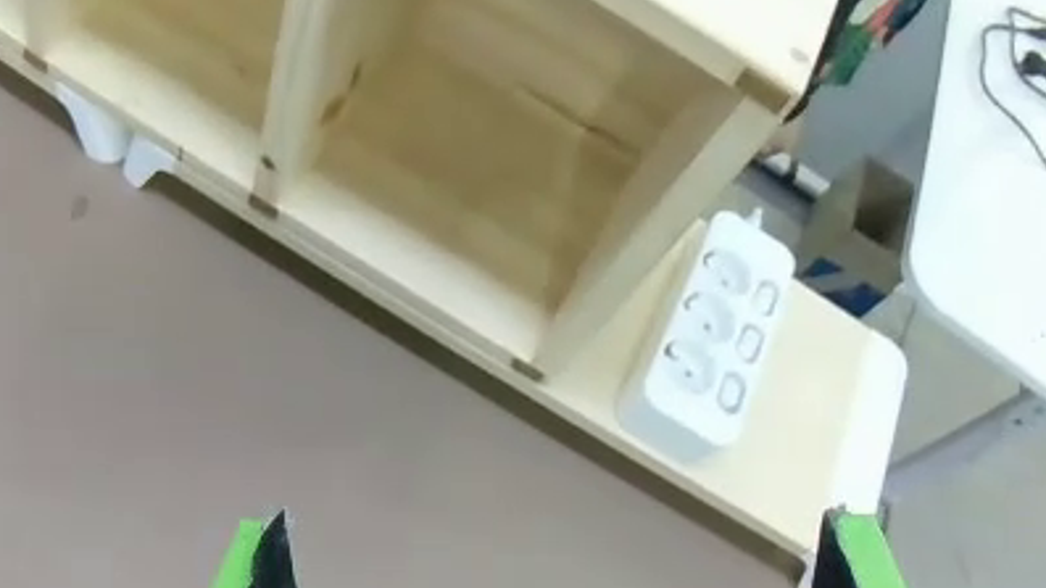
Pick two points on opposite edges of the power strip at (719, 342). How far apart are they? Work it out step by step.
Physical size ≈ 7.2 cm
Opposite edges: (666, 316), (763, 365)
Size in the image = √((763 - 666)² + (365 - 316)²) = 109 px
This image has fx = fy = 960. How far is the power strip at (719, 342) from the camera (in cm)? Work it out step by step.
Depth = focal length · physical size / size in the image = 960 · 7.2 / 109 = 63.4 cm
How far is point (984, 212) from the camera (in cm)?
97.2
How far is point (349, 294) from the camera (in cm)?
62.8
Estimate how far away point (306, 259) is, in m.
0.630
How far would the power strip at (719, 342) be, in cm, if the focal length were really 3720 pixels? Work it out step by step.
Depth = focal length · physical size / size in the image = 3720 · 7.2 / 109 = 245.7 cm
